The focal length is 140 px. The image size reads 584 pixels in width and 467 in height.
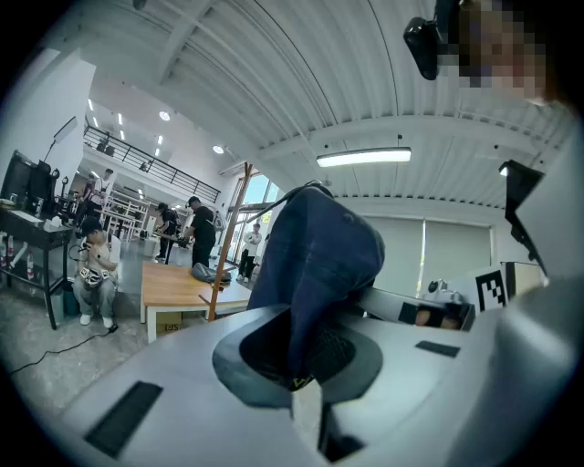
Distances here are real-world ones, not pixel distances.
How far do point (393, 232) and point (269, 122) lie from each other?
3150mm

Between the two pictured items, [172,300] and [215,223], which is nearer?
[172,300]

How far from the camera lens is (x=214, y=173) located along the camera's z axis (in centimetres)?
625.3

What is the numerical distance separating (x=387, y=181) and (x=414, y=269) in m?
1.876

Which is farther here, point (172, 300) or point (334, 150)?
point (334, 150)

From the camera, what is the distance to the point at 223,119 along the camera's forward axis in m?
1.549

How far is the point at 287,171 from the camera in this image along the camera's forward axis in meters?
2.694

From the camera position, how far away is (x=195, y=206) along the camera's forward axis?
83.26 inches

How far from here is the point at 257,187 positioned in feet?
18.908

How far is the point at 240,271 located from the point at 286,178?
9.237ft

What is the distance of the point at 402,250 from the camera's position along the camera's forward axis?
2.460m

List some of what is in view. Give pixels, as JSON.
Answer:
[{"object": "cap", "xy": [322, 252]}]

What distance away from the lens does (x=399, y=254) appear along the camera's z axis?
2.483m

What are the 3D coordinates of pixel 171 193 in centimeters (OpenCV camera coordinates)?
(-548.0, -188.8, 494.7)

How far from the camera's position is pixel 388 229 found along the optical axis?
8.909 ft

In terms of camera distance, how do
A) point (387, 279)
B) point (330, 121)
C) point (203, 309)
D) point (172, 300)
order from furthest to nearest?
1. point (387, 279)
2. point (330, 121)
3. point (203, 309)
4. point (172, 300)

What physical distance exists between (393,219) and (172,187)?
8.224 m

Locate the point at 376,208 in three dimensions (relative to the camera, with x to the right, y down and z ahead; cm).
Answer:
(189.1, -60.1, 277.2)
